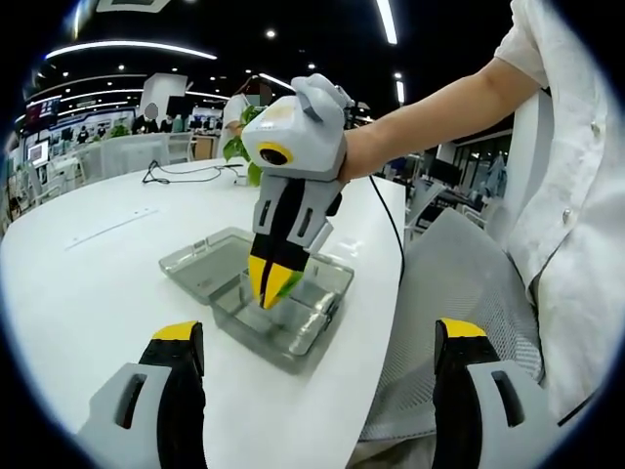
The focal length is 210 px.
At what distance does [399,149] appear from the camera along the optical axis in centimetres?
21.0

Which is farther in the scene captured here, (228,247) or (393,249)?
(393,249)

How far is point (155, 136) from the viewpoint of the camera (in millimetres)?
810

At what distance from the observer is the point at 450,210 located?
0.391 meters

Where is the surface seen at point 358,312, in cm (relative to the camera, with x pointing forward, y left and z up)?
(27.3, -5.9, -11.2)

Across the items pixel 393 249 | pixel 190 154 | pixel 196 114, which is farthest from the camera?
pixel 196 114

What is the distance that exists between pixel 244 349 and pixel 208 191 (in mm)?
562

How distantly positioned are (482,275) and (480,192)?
2.842m

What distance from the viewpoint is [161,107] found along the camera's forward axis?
3.094 meters

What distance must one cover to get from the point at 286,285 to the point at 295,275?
1.2 cm

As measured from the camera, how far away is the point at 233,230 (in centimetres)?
35.2

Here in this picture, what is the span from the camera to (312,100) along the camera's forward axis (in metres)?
0.121

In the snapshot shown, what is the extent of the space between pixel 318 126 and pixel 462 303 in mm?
256

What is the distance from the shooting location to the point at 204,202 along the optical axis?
1.663 feet

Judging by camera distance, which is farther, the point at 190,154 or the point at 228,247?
the point at 190,154

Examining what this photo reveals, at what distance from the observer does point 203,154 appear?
387.8 cm

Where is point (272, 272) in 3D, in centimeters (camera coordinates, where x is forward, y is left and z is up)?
(17.4, 3.9, -3.4)
